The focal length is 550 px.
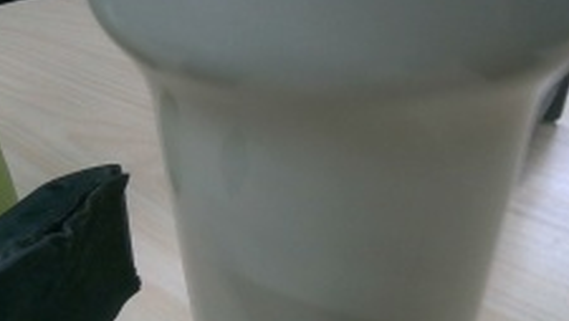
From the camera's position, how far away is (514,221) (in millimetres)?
265

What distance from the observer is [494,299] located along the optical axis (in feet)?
0.732

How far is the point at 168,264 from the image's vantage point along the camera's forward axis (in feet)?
0.806

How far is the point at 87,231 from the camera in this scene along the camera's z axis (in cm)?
8.1

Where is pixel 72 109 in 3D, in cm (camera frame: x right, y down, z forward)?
(-13.7, -3.3, 37.0)

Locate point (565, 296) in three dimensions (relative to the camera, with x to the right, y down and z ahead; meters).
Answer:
(0.118, 0.058, 0.222)

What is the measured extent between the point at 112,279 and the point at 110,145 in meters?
0.255

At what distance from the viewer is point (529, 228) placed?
0.260 meters

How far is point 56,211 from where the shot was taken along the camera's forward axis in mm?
78

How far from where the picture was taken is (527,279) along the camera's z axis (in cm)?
23.1

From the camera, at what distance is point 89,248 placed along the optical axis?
8.2cm

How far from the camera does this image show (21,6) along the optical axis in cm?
55.5

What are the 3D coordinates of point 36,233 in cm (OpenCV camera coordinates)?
(-3.1, 0.9, 7.3)
